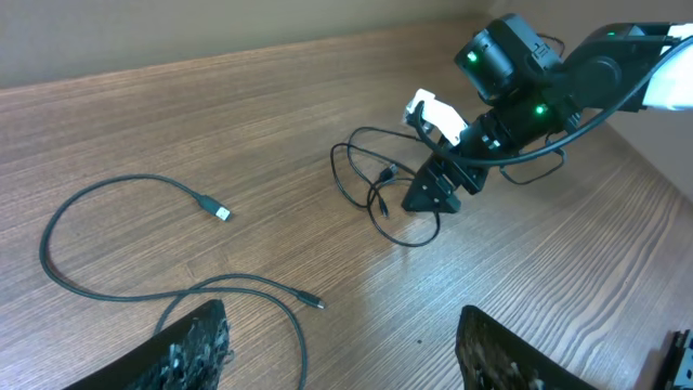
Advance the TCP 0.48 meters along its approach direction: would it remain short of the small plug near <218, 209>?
no
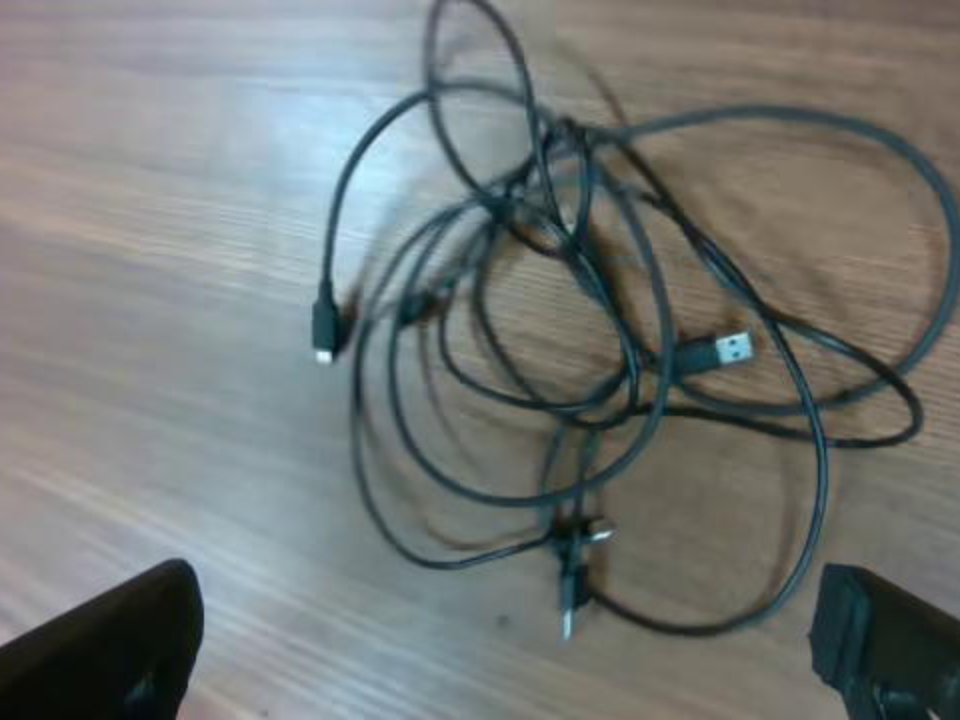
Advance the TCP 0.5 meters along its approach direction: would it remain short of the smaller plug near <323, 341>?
no
